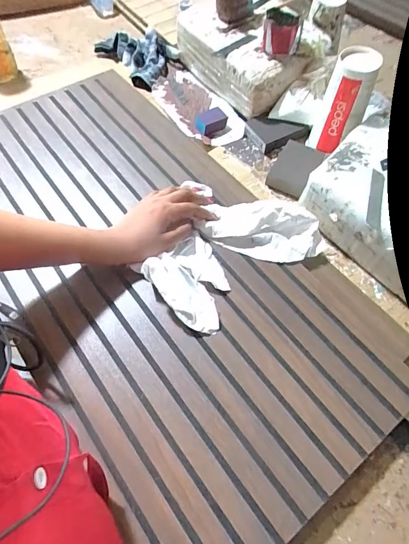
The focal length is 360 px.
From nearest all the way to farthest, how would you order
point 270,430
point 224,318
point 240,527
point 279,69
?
point 240,527
point 270,430
point 224,318
point 279,69

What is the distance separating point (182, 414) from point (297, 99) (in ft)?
1.89

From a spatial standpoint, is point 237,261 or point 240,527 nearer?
point 240,527

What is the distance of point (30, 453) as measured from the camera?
0.24m

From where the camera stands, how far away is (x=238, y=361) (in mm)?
443

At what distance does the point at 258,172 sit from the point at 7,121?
475mm

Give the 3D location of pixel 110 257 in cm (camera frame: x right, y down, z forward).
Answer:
(-12.0, -1.8, 45.9)

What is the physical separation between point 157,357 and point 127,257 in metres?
0.14

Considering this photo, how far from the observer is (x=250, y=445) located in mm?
395

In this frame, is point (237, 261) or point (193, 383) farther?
point (237, 261)

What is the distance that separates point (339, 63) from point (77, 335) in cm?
54.6

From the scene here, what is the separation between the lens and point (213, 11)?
0.72 m

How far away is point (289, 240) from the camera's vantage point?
52.2 centimetres

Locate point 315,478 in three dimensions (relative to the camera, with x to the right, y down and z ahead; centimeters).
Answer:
(11.9, 22.0, 38.3)

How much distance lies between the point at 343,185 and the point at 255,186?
0.17 m

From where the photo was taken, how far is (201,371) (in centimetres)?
43.4

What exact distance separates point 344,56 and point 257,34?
0.22m

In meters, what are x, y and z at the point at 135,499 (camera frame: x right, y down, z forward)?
(-0.071, 0.234, 0.369)

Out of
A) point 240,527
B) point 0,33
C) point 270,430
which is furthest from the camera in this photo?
point 0,33

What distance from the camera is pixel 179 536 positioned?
352 mm

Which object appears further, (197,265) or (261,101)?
(261,101)

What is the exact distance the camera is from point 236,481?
0.38 metres

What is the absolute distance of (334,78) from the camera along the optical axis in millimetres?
560
